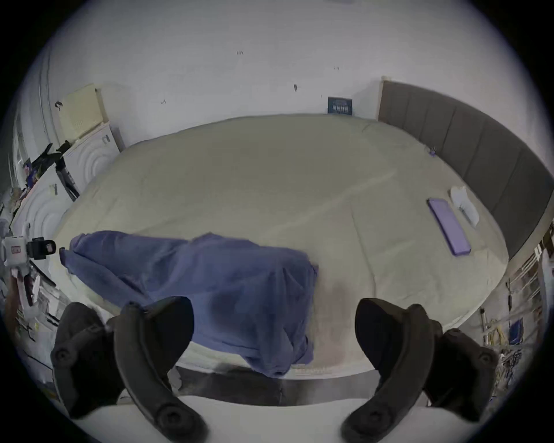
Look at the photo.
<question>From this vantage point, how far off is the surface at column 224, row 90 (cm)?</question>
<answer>That's 83.0 centimetres.</answer>
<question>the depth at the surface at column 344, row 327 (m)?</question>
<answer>0.170 metres, roughly.</answer>
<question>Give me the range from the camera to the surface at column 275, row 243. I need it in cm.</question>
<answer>About 25.8 centimetres from the camera.</answer>
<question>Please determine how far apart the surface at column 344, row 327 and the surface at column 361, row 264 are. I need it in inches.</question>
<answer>My estimate is 3.9 inches.</answer>
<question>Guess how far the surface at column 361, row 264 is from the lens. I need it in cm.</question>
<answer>I'd say 22.4 centimetres.</answer>
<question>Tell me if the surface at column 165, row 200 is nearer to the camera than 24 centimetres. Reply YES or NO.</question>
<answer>NO</answer>
